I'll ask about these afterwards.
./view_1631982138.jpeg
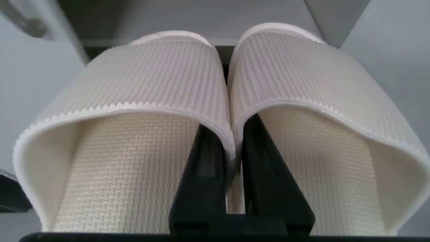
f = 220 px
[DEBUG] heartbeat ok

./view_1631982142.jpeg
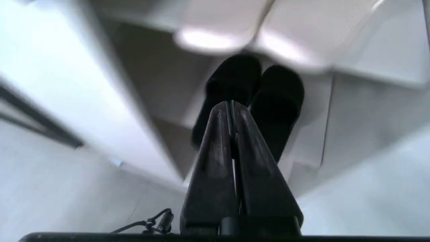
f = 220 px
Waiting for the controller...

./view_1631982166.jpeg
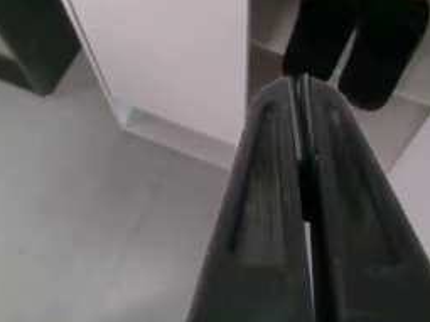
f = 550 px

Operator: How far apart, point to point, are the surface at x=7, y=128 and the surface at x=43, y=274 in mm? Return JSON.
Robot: {"result_mm": 311}
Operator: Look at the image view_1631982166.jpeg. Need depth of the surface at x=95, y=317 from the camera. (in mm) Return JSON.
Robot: {"result_mm": 1041}
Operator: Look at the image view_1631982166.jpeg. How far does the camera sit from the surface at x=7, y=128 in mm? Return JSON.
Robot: {"result_mm": 1165}
